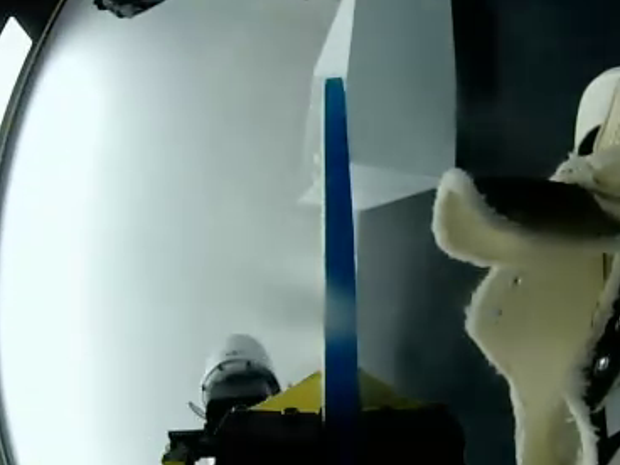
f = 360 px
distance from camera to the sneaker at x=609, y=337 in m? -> 0.10 m.
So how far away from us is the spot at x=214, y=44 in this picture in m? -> 1.63 m.
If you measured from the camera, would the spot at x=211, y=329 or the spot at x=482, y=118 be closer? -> The spot at x=482, y=118.
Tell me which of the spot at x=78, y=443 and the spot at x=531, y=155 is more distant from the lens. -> The spot at x=78, y=443.
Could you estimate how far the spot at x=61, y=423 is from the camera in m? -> 1.33 m.
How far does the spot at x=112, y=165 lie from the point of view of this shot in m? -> 1.51 m.
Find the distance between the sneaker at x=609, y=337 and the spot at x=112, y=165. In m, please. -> 1.81 m.
